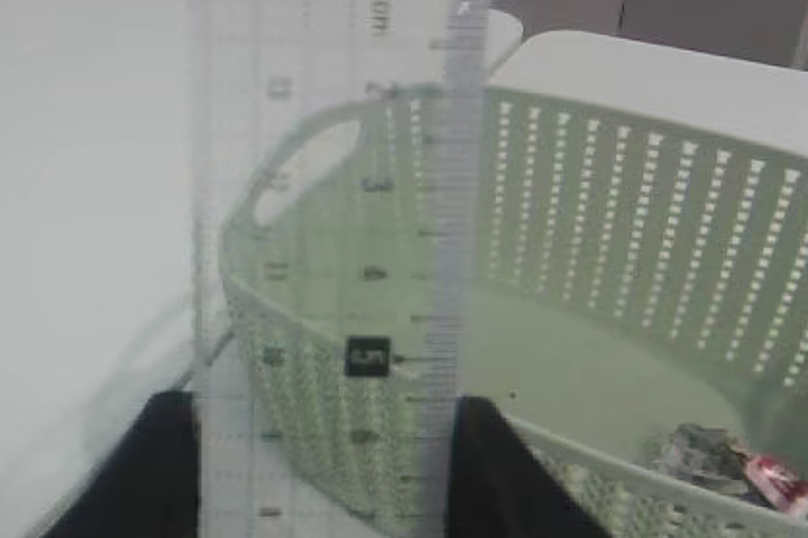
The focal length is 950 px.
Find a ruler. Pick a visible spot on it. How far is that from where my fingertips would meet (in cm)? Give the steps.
Where the fingertips would meet: pixel (321, 467), depth ≈ 12.0 cm
Ruler: pixel (305, 53), depth ≈ 10.2 cm
Forward = object depth - fingertip depth = 10.2 - 12.0 = -1.8 cm
Right of the fingertips ≈ -0.2 cm
Down from the fingertips ≈ -4.9 cm
Distance = sqrt(forward^2 + right^2 + down^2) = sqrt((-1.8)^2 + (-0.2)^2 + (-4.9)^2) = 5.2 cm
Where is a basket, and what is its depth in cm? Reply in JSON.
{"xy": [675, 275], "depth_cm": 36.3}
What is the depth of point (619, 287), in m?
0.379
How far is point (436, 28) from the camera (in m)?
0.101
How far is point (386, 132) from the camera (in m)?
0.104
